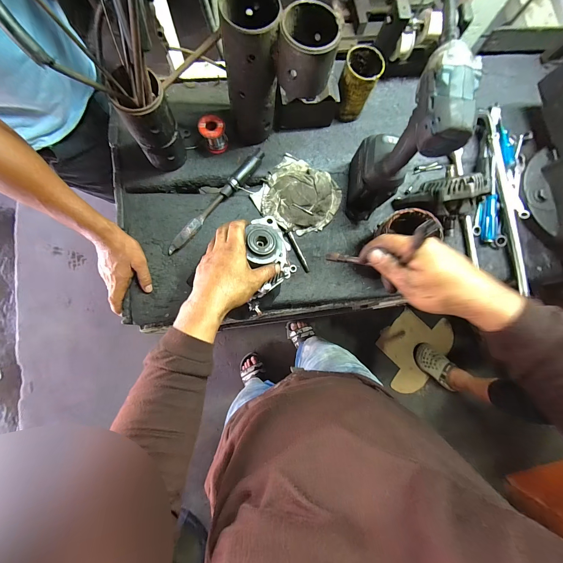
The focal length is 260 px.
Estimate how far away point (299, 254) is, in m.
0.565
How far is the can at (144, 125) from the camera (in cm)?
47.4
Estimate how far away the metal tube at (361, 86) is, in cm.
54.9
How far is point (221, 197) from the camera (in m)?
0.532
